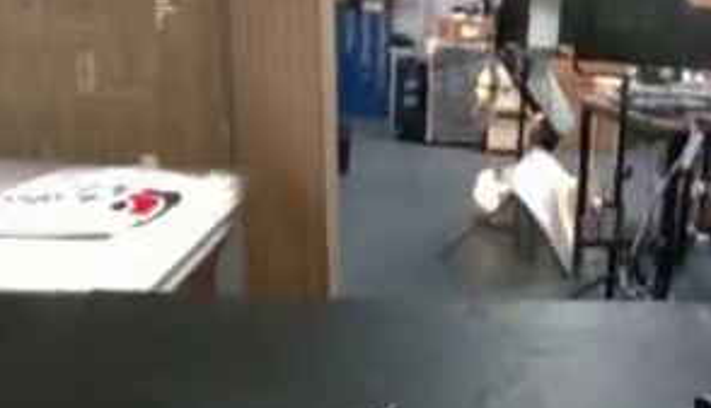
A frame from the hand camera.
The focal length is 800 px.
Which of the two, the spot at (559, 247) or the spot at (376, 102), is further from the camera? Use a full sentence.
Given the spot at (559, 247) and the spot at (376, 102), the farther one from the lens is the spot at (376, 102).

what's the gap in depth from the spot at (293, 397) to the spot at (441, 148)
Use a full sentence.
The front-to-back separation from the spot at (293, 397) back to the spot at (441, 148) is 5.72 m.

How do the spot at (431, 92) and the spot at (342, 208) compare, which is closer to the camera? Use a full sentence.
Of the two, the spot at (431, 92) and the spot at (342, 208), the one nearest the camera is the spot at (342, 208).

At what distance from the camera does the spot at (177, 35) appear? Use a full sentence.
The spot at (177, 35) lies at roughly 1.44 m from the camera.

